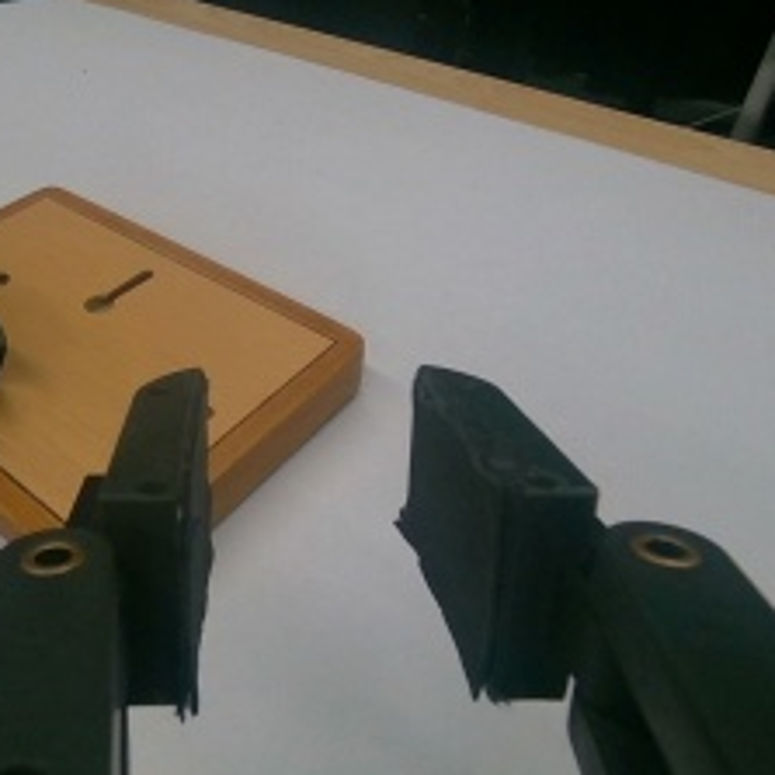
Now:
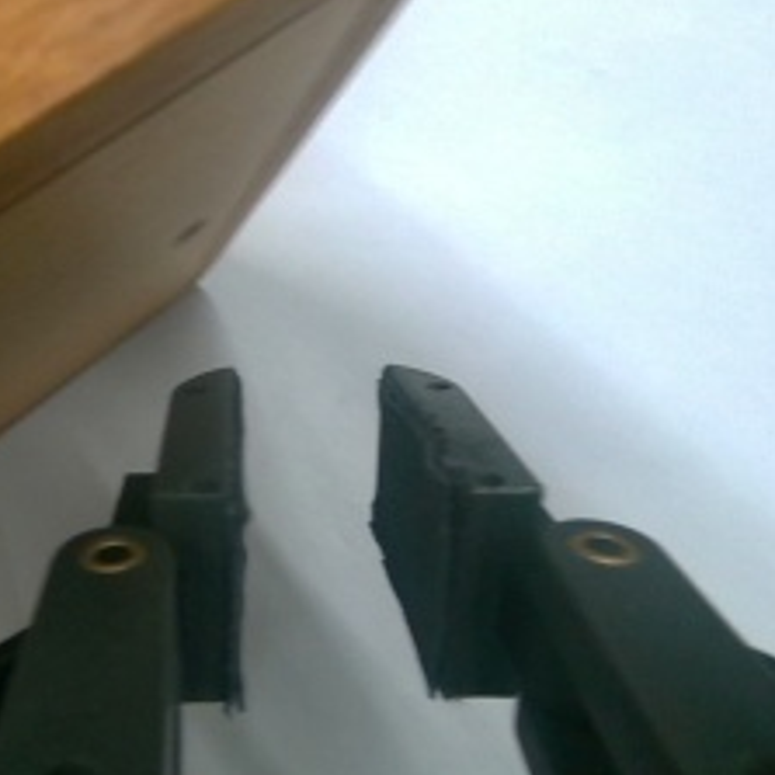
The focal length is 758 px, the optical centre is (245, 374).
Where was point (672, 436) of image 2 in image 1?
[319, 293]
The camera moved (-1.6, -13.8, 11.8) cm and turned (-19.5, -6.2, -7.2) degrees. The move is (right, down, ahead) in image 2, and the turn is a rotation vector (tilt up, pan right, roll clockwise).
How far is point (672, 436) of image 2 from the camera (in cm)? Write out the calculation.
Match in image 1: (319, 293)
Lens distortion: small
With the camera's turn undone = (319, 293) rotated by (19.5, 6.2, 7.2) degrees = (444, 24)
Parallax in y = 24 − 436 = -412 px
Pixels from centre = 24 − 374 = -350 px
Depth = (focal length × move down − pixels from centre × move ahead) / parallax = (758 × (-13.8) − (-350) × 11.8) / (-412) = (-10460.4 − (-4130)) / (-412) = -6330.4 / (-412) = 15.4 cm
